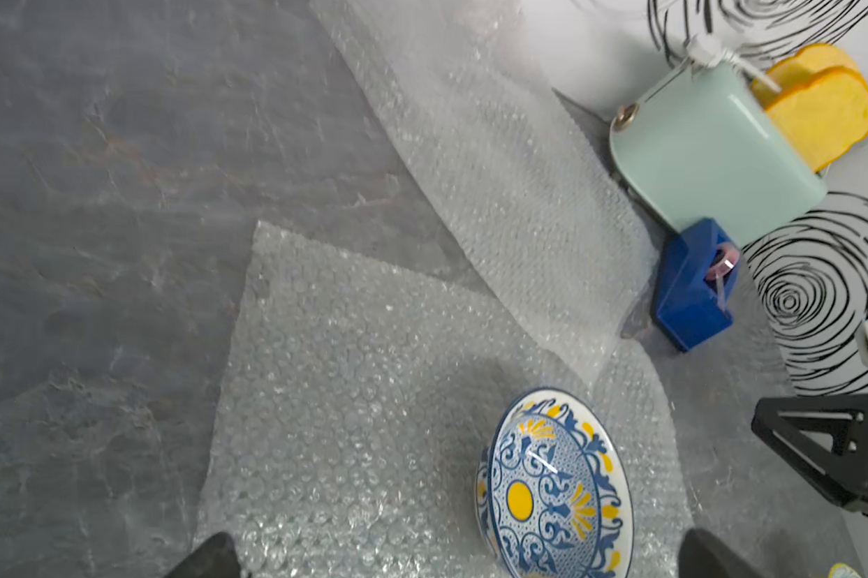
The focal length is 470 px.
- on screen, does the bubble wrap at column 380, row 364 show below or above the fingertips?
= above
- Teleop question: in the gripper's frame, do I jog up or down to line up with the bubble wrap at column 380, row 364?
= down
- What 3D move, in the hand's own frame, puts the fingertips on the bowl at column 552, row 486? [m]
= right: 0.063, down: 0.169, forward: 0.157
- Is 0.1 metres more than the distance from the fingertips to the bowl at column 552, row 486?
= no
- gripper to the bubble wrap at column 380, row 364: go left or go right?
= left
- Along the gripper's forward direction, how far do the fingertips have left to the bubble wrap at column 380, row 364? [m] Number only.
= 0.174
